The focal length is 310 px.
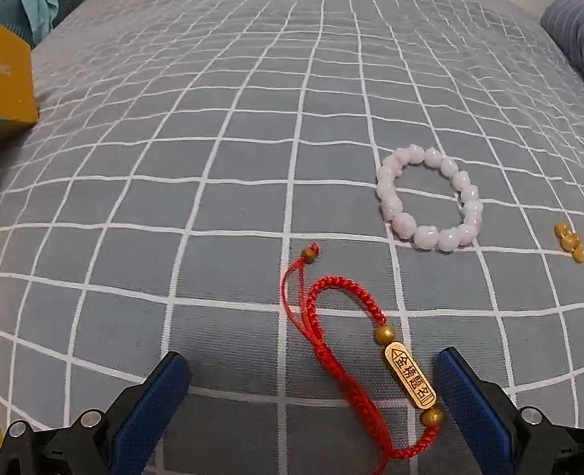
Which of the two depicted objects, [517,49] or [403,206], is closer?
[403,206]

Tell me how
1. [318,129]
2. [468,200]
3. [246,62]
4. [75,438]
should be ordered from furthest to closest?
[246,62]
[318,129]
[468,200]
[75,438]

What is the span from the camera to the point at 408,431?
9.2 cm

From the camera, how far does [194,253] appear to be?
0.457ft

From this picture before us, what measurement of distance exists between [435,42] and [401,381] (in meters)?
0.465

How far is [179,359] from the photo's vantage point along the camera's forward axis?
10.2 cm

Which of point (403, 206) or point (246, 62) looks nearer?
point (403, 206)

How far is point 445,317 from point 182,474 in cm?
12.7

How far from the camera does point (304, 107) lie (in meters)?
0.214

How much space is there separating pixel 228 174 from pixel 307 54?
7.93 inches

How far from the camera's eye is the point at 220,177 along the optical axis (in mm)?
169

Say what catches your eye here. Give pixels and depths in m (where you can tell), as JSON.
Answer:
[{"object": "pink bead bracelet", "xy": [430, 206]}, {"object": "gold tag", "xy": [410, 376], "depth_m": 0.099}]

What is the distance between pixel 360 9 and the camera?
421 mm

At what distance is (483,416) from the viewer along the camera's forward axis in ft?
0.207

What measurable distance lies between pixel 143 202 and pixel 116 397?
4.09 inches

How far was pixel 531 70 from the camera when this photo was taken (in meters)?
0.360

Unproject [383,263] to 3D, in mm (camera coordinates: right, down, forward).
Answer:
(41, 11, 133)

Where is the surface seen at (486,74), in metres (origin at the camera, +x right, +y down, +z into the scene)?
(0.250, -0.227, 0.305)
